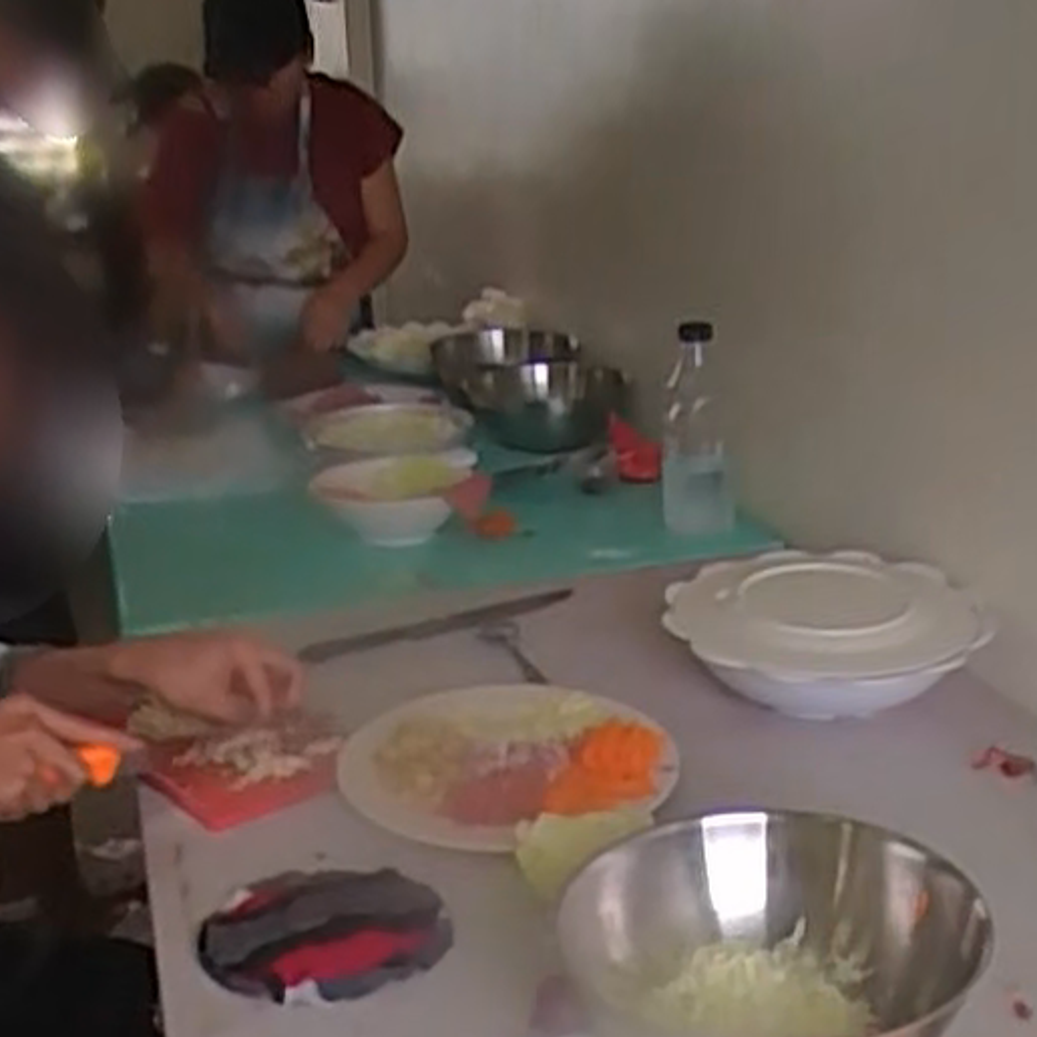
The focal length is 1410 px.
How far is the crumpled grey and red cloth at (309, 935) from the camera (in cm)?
93.0
